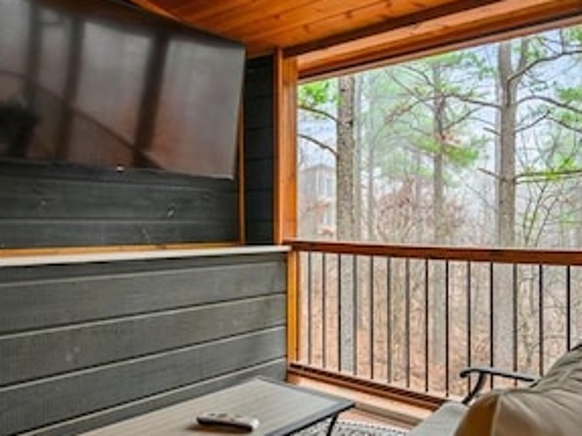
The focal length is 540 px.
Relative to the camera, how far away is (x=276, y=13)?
3.16 m

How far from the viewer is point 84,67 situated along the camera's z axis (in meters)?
2.68

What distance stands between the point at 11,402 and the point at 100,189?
1.23m

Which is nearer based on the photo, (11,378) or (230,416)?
(230,416)

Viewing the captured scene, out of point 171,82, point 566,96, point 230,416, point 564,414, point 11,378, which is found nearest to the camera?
point 564,414

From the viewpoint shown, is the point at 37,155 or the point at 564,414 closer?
the point at 564,414

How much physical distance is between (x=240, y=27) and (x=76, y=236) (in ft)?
5.26

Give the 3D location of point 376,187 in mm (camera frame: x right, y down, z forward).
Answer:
(816, -283, 5029)

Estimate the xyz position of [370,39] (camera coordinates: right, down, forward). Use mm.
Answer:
(487, -1070, 3238)

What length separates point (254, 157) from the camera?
12.5ft

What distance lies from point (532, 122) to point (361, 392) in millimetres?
2563

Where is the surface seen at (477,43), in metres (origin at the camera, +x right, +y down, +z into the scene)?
(1.05, -0.97, 2.97)

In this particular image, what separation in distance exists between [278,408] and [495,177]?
10.5 feet

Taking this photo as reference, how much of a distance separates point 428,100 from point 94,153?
9.93 feet

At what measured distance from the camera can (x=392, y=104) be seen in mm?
4933

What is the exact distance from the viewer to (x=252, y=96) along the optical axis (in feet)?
12.7

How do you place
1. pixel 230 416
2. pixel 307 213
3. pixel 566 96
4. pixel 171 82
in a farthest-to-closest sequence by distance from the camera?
pixel 307 213 > pixel 566 96 > pixel 171 82 > pixel 230 416

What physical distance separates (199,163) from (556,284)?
3.34m

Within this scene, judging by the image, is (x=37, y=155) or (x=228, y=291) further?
(x=228, y=291)

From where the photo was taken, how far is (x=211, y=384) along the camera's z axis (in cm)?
313

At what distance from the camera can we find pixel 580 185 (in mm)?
4012

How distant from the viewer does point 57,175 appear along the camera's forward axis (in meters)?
2.96

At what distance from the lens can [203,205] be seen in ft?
12.0
